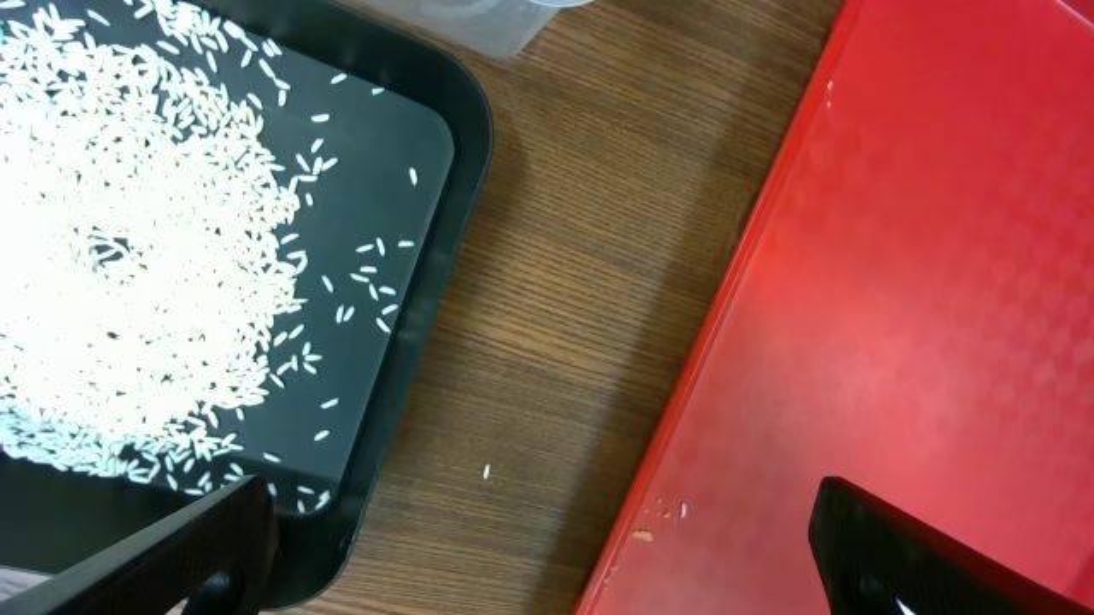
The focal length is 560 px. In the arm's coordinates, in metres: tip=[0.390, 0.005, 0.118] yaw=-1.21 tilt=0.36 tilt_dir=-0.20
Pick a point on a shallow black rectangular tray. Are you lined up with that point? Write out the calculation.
Shallow black rectangular tray: at (70, 513)
Spot straight below the gripper: (483, 345)
Offset right in the picture ~ -0.142 m
Offset up in the picture ~ -0.050 m
Picture right, in the arm's axes = (cos(yaw), sin(yaw)) = (cos(-1.21), sin(-1.21)) = (0.353, -0.936)
Picture up, in the arm's axes = (-sin(yaw), cos(yaw)) = (0.936, 0.353)
Move = offset right * picture right + offset up * picture up = -0.142 * (0.353, -0.936) + (-0.050) * (0.936, 0.353) = (-0.097, 0.115) m
New position = tip + move = (0.390, 0.005) + (-0.097, 0.115) = (0.293, 0.120) m
Length of the move = sqrt((-0.097)**2 + 0.115**2) = 0.150 m
Lined up (within 0.02 m)? 0.150 >= 0.02, so no
